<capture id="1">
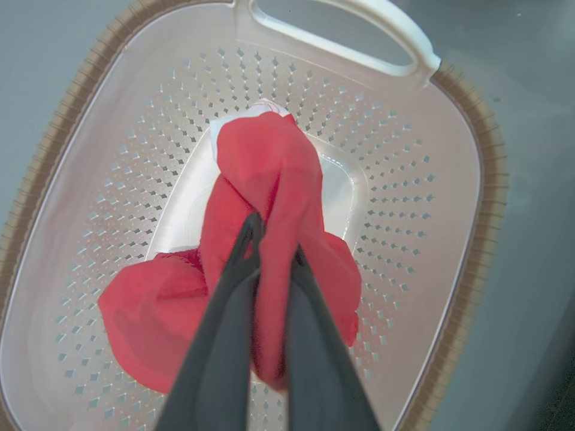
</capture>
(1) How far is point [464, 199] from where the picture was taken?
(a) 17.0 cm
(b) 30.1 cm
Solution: (a) 17.0 cm
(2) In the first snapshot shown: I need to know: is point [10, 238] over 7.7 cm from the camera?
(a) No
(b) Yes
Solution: (b) Yes
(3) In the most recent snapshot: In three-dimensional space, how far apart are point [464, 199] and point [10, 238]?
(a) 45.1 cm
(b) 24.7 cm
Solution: (b) 24.7 cm
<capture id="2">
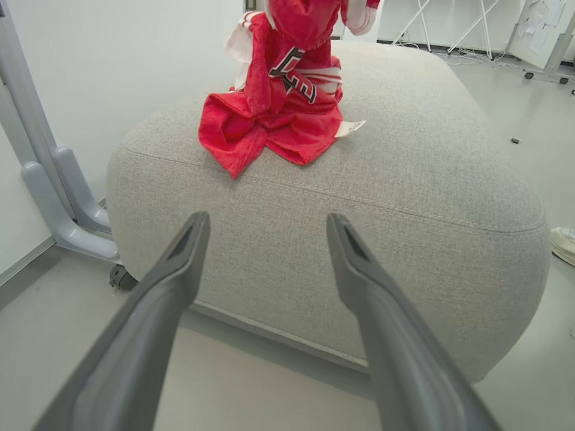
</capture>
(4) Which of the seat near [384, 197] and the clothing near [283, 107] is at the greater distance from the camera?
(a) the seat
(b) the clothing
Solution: (b) the clothing
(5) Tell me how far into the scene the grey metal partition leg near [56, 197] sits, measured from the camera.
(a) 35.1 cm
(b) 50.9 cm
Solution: (b) 50.9 cm
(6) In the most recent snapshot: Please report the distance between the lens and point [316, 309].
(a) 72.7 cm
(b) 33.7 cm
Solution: (b) 33.7 cm
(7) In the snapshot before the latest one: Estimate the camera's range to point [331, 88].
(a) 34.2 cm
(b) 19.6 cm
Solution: (b) 19.6 cm
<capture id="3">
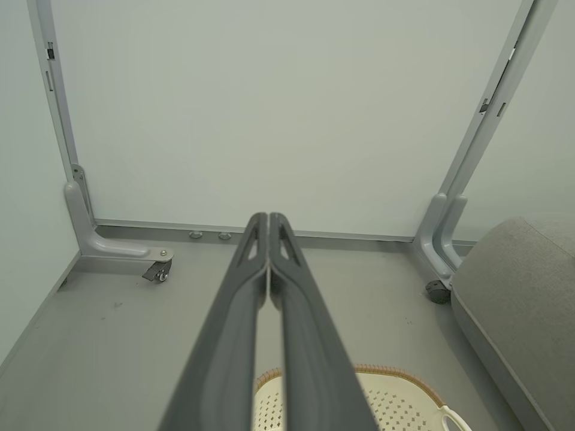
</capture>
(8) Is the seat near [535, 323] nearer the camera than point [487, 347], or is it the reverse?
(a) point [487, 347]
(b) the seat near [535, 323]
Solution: (b) the seat near [535, 323]
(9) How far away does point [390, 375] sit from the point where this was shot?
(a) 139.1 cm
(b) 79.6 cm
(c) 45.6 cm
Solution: (c) 45.6 cm
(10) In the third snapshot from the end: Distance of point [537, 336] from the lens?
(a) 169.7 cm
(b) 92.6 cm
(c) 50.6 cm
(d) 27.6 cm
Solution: (d) 27.6 cm
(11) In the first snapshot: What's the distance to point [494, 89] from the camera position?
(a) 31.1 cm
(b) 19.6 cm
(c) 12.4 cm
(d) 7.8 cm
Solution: (a) 31.1 cm
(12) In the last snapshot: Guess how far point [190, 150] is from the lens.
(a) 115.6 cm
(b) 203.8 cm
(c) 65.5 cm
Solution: (c) 65.5 cm
